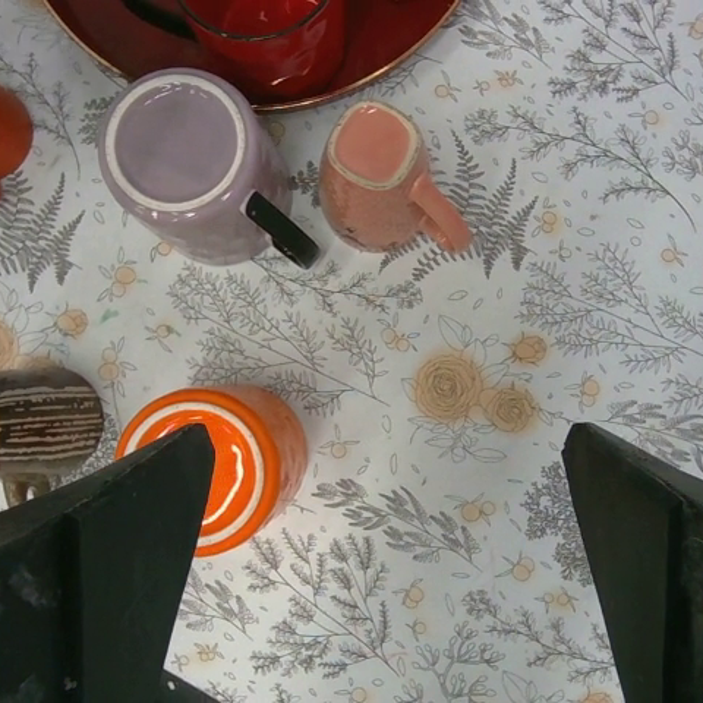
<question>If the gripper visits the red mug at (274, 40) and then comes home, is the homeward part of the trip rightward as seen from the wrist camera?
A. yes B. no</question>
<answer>A.</answer>
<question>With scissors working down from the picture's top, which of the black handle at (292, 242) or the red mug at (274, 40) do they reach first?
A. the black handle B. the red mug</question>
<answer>B.</answer>
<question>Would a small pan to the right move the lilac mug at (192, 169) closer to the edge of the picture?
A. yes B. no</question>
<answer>A.</answer>
